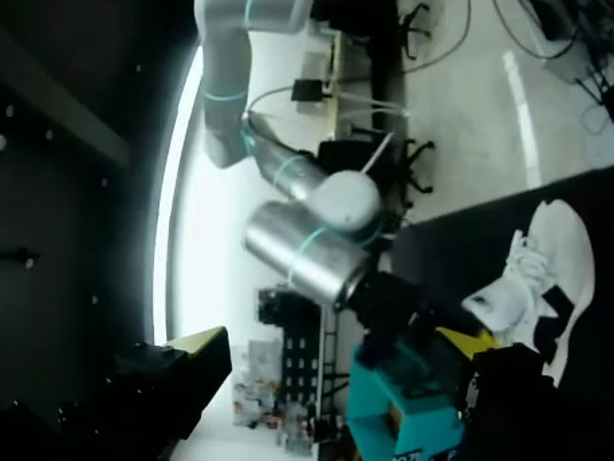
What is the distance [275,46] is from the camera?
3.42m

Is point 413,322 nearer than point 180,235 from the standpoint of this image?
Yes

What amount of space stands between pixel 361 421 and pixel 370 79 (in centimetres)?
395.2

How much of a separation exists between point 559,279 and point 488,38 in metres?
1.83

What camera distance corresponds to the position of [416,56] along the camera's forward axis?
233.2 cm

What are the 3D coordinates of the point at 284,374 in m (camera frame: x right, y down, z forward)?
(-0.259, 1.512, 2.704)

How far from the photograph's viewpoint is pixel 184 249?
3146 mm

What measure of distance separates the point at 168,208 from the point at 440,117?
2.80 m

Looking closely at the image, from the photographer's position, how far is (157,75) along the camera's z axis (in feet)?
9.50

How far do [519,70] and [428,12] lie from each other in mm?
1596

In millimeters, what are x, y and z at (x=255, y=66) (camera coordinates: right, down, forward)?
(-754, -2238, 3378)

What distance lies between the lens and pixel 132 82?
8.476 feet

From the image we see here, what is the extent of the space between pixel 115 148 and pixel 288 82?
7.545ft

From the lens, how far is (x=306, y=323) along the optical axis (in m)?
2.75

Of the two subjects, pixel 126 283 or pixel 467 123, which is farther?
pixel 126 283

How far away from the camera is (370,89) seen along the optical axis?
11.455ft

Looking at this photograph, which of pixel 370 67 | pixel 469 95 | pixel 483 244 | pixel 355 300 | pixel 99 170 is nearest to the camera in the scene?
pixel 355 300

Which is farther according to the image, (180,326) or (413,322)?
(180,326)

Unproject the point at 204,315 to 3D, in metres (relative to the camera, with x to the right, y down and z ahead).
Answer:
(-1.222, 0.997, 3.088)

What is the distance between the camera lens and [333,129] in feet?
9.12

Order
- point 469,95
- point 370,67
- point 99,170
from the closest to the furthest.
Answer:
point 469,95 → point 99,170 → point 370,67

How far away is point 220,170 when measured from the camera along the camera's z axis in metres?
3.24

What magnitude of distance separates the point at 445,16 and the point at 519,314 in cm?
256.1
